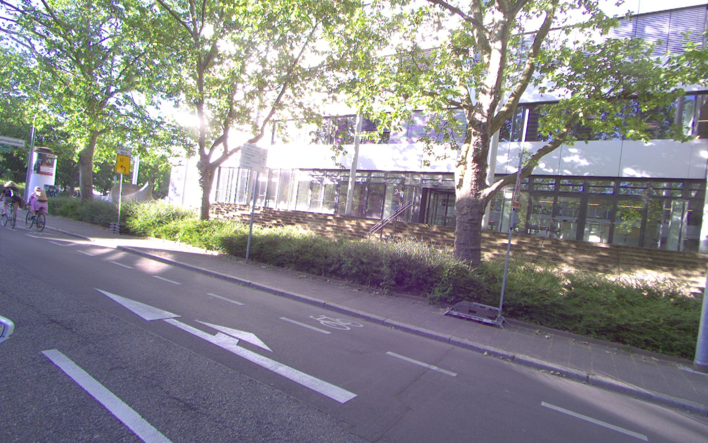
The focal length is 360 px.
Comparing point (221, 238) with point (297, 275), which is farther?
point (221, 238)

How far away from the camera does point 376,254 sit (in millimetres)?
9618

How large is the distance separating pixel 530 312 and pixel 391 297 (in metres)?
2.97

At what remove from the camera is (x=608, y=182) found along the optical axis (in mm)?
21139

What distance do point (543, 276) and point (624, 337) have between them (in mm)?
2230

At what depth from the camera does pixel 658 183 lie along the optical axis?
782 inches

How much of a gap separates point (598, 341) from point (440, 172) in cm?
1610

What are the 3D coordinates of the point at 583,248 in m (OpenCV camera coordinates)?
(8.81, 0.63, 14.04)

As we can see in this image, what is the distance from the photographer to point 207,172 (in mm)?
13845

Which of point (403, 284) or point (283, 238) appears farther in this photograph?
point (283, 238)

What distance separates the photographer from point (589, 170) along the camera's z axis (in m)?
17.8

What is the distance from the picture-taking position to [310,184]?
28712mm

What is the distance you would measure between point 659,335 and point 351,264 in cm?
628

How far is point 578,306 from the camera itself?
7.66 metres

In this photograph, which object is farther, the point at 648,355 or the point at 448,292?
the point at 448,292

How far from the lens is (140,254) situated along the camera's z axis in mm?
11206

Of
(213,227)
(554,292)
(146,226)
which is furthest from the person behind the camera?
(146,226)

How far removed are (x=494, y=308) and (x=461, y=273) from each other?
3.95 ft

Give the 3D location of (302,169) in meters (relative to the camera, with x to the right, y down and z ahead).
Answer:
(-4.03, -4.51, 27.70)

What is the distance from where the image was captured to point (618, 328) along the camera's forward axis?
669 centimetres

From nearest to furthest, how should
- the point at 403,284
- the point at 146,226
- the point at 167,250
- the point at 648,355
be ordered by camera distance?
the point at 648,355 → the point at 403,284 → the point at 167,250 → the point at 146,226

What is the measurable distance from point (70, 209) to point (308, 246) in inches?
598

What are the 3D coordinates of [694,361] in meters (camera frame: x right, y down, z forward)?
(5.59, 2.06, 6.00)
